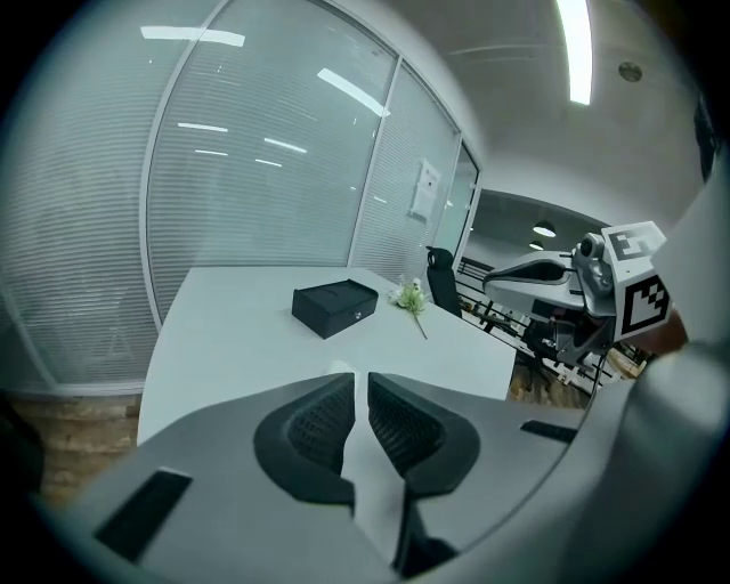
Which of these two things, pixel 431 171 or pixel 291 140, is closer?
pixel 291 140

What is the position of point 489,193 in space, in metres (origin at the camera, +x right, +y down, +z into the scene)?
(2.101, -1.622, 2.281)

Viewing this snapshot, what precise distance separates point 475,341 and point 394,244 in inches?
41.54

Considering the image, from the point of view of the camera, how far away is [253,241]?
2.483ft

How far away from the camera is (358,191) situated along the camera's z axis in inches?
40.03

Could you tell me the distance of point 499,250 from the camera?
3.037 meters

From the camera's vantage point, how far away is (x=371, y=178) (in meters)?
1.033

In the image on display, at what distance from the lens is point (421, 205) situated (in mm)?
1481

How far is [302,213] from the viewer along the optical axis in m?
0.864

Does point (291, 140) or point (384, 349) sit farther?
point (291, 140)

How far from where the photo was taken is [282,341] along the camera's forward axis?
37.7 centimetres

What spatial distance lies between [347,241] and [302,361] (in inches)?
36.06

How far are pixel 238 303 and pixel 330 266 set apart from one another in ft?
2.307

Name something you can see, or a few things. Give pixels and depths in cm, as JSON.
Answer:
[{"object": "case", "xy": [333, 307], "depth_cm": 44.8}]

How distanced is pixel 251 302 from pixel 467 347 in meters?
0.732

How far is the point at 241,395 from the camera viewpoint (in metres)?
0.226

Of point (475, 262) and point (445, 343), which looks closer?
point (445, 343)

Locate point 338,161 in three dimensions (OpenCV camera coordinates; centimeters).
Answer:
(-14.7, -74.0, 85.0)
